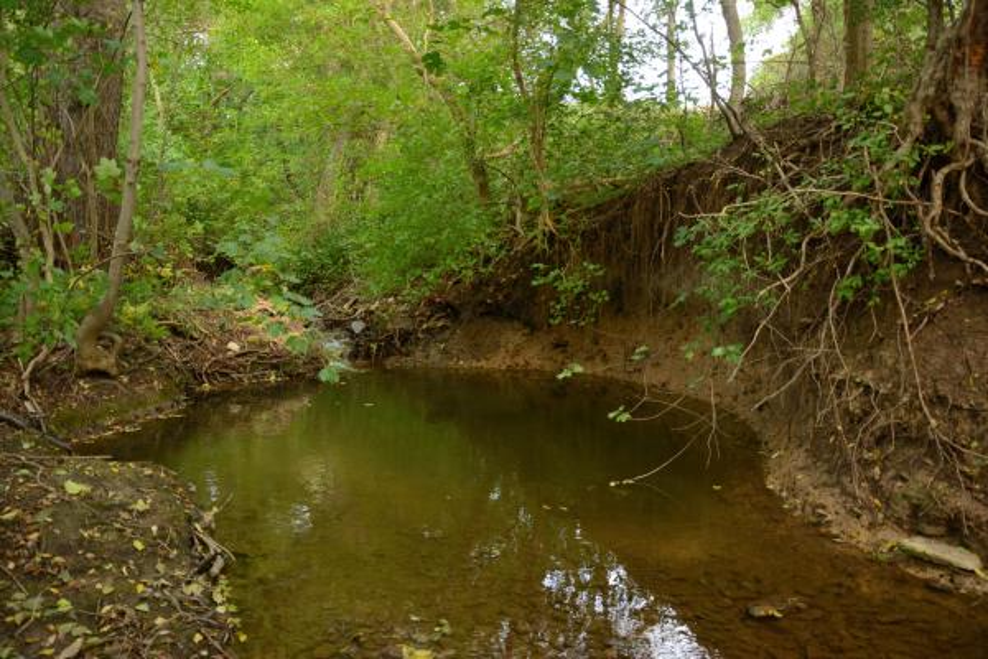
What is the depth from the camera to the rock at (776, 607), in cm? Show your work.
Edge pixels: (746, 614), (806, 605)
Actual span across the view ≈ 32.3 cm
Apparent span = √((806 - 746)² + (614 - 605)²) = 61 px
Focal length ≈ 720 px
Depth = focal length × actual span / apparent span = 720 × 32.3 / 61 = 381.2 cm
